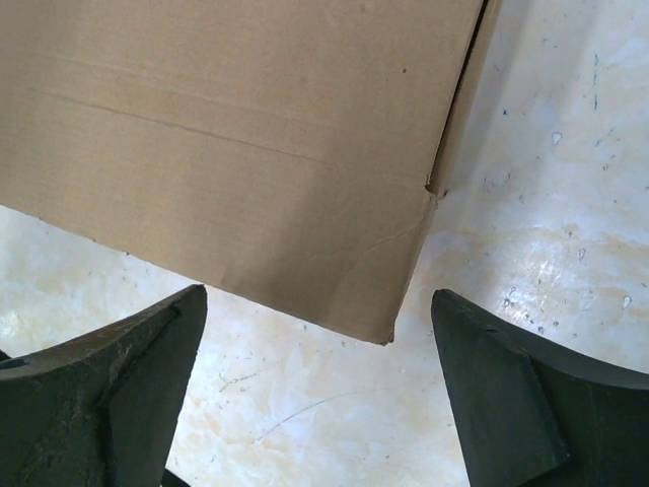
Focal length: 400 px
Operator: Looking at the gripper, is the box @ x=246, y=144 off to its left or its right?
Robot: Left.
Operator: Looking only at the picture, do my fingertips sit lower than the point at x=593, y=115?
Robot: Yes.
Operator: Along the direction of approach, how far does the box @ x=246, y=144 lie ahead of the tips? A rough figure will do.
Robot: 5 centimetres.
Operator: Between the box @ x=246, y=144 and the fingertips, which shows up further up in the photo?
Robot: The box @ x=246, y=144.
